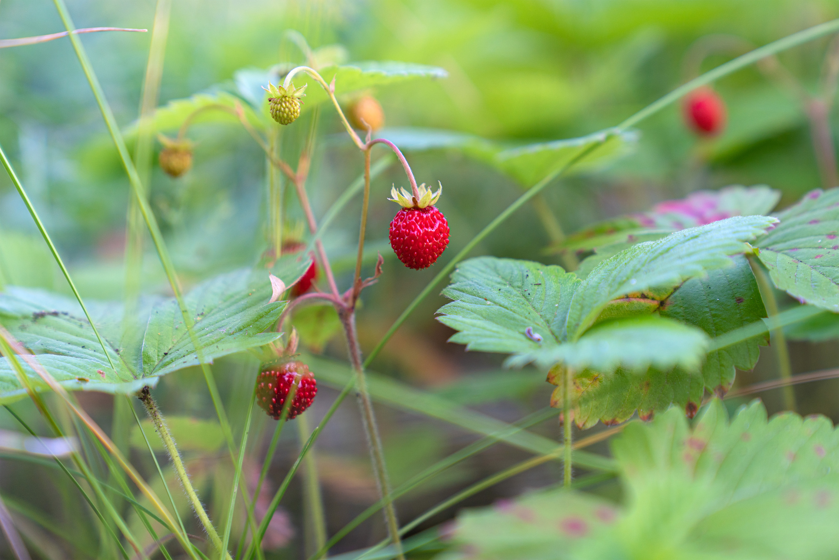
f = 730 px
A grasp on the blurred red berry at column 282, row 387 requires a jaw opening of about 0.010 metres.
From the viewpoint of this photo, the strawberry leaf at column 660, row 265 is 0.110 metres away.
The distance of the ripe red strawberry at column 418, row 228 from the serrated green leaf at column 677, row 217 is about 0.065 metres.
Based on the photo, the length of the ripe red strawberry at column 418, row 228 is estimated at 0.014 metres.
